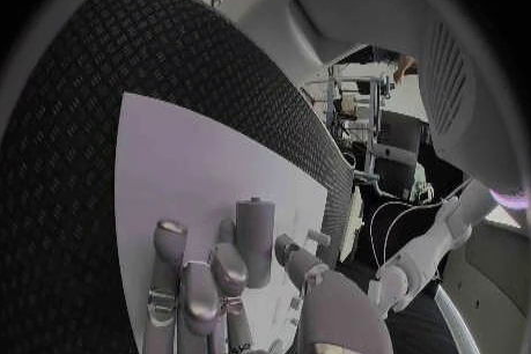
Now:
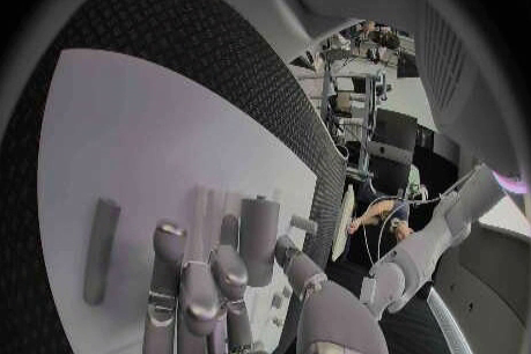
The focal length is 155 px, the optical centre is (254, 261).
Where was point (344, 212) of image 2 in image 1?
[351, 214]
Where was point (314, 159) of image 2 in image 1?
[322, 173]
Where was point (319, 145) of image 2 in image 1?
[328, 158]
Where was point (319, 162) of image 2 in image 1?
[328, 175]
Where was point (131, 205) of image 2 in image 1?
[195, 238]
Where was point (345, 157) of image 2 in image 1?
[352, 166]
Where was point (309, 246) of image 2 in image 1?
[322, 255]
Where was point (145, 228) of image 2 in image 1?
[205, 255]
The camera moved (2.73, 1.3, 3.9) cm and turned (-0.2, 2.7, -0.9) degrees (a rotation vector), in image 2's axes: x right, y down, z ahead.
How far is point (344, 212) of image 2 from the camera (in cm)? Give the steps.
Match in image 1: (351, 214)
Lens distortion: too large to triangulate
Depth by eye ≈ 115.2 cm
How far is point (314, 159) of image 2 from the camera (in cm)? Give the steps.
Match in image 1: (322, 173)
Lens distortion: too large to triangulate
Depth by eye ≈ 27.8 cm
